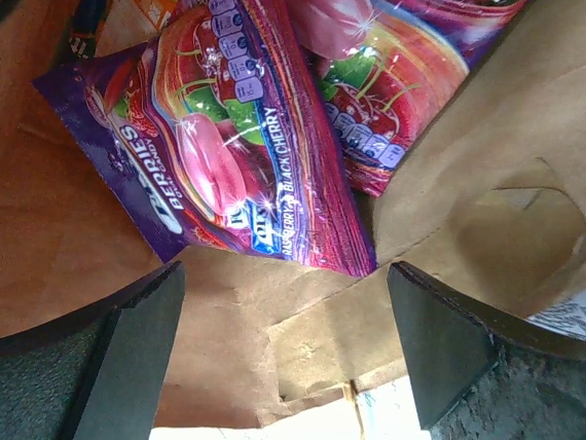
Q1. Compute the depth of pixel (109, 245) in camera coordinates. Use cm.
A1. 26.5 centimeters

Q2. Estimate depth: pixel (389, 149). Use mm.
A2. 174 millimeters

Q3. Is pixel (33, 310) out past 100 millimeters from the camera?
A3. yes

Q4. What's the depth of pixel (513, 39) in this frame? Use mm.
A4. 156 millimeters

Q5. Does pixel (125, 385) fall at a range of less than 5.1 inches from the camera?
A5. yes

